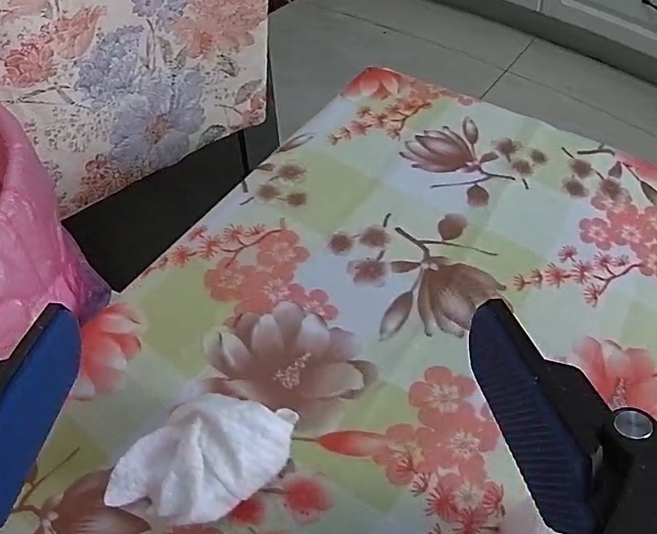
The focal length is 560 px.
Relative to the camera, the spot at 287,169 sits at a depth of 35.8 centimetres.
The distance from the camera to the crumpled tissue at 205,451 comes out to 20.9 centimetres.
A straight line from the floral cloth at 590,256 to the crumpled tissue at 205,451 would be 23.6 centimetres long.
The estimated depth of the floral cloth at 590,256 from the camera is 30.6 centimetres.
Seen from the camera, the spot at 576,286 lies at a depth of 29.5 centimetres.
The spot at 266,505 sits 23.2 centimetres from the camera.
